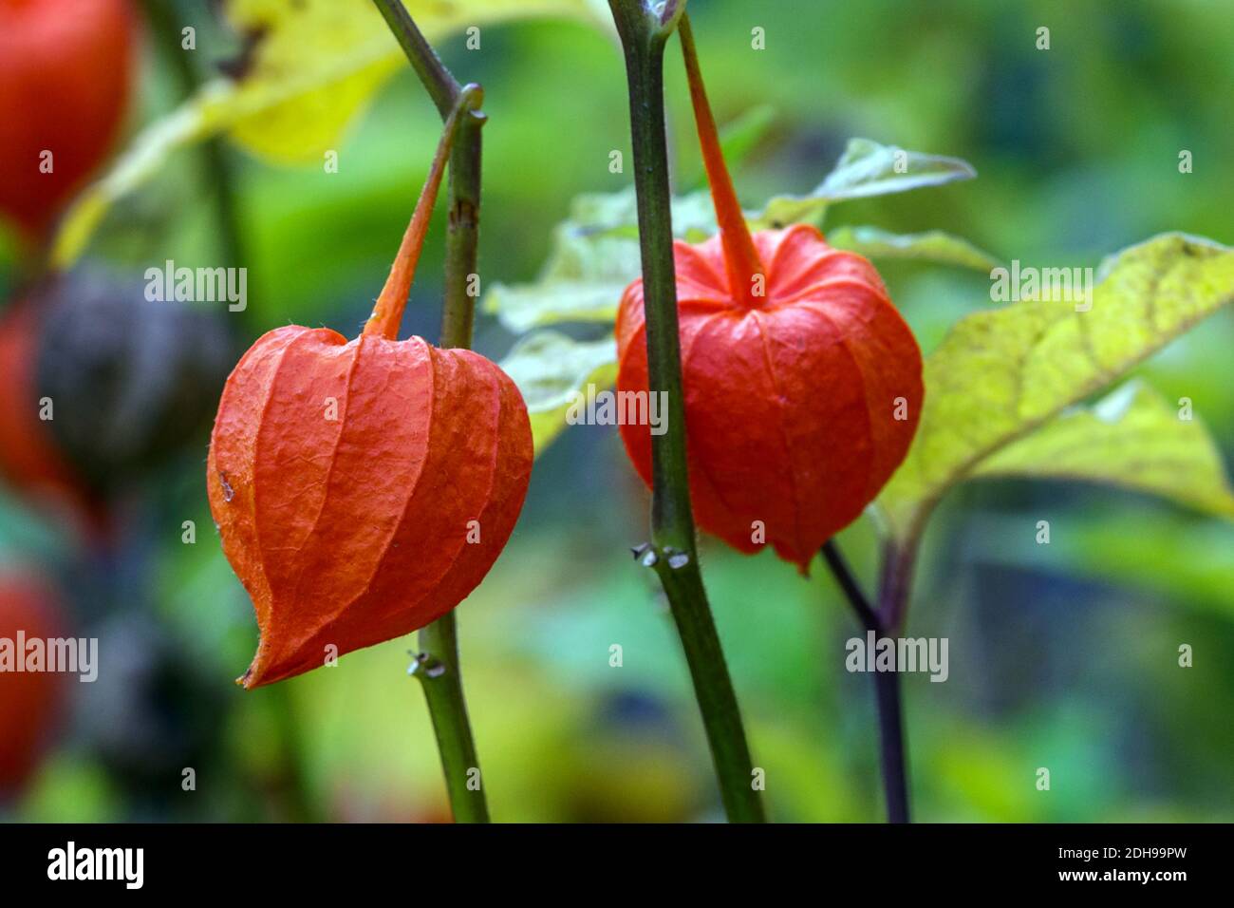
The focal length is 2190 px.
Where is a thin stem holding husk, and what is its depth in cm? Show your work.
Location: (416, 229)
Endpoints: (379, 335), (470, 85)
Span in the image = √((470 − 379)² + (335 − 85)²) = 266 px
Physical span ≈ 3.8 cm
Distance from the camera = focal length × physical span ÷ span in the image = 2190 × 3.8 ÷ 266 = 31.3 cm
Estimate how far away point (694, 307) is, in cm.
33.6
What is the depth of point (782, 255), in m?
0.356
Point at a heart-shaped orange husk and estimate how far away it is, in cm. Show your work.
Location: (365, 477)
Endpoints: (291, 674), (449, 122)
Span in the image = √((449 − 291)² + (674 − 122)²) = 574 px
Physical span ≈ 7.9 cm
Distance from the camera = focal length × physical span ÷ span in the image = 2190 × 7.9 ÷ 574 = 30.1 cm
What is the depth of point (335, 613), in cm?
30.3
